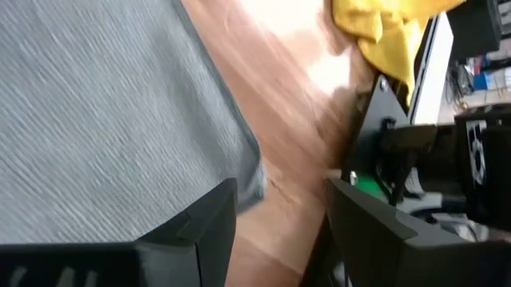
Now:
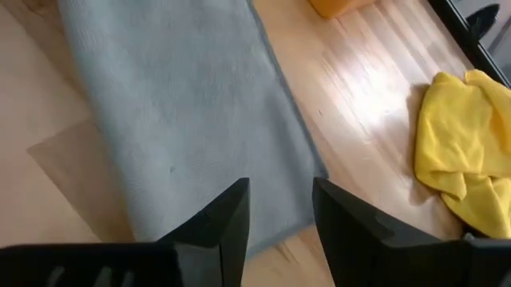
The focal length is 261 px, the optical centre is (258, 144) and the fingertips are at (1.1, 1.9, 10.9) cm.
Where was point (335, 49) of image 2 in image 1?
out of view
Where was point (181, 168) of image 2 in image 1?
out of view
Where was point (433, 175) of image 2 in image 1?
[351, 18]
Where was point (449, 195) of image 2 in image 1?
[366, 39]
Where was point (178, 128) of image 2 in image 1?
out of view
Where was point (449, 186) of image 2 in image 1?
[367, 27]
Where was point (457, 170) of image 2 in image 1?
[374, 8]
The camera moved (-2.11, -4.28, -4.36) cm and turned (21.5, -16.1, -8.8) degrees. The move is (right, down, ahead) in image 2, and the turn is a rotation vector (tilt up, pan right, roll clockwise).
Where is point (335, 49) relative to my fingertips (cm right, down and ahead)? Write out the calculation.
Same point in image 1: out of view, so can't triangulate
Depth by eye ≈ 28.4 cm
Right of the camera ≈ 8.5 cm
Down from the camera ≈ -10.5 cm
Offset = (right, down, depth) - fingertips = (8.5, -10.5, 28.4) - (1.1, 1.9, 10.9) = (7.4, -12.4, 17.5) cm
Would the fingertips close on that exact spot? no
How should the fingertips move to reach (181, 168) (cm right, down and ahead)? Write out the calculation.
Same point in image 1: out of view, so can't triangulate
Depth by eye ≈ 17.3 cm
Right of the camera = (x - centre x) · depth / focal length = (181 - 258) · 17.3 / 261 = -5.1 cm
Down from the camera = (y - centre y) · depth / focal length = (168 - 144) · 17.3 / 261 = 1.6 cm
Offset = (right, down, depth) - fingertips = (-5.1, 1.6, 17.3) - (1.1, 1.9, 10.9) = (-6.2, -0.3, 6.4) cm
Would the fingertips close on that exact spot? no
